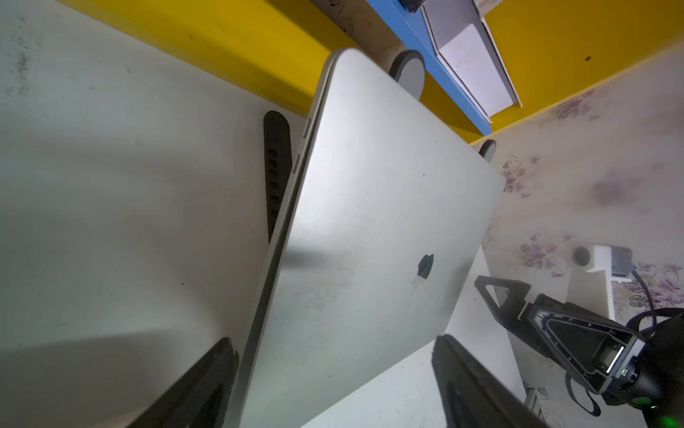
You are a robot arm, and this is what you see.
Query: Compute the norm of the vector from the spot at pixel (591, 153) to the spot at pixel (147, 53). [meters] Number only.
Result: 0.903
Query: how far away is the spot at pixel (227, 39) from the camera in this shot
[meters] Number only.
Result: 0.234
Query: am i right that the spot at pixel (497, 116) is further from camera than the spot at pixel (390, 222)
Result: yes
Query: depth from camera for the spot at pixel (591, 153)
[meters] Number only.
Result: 0.611
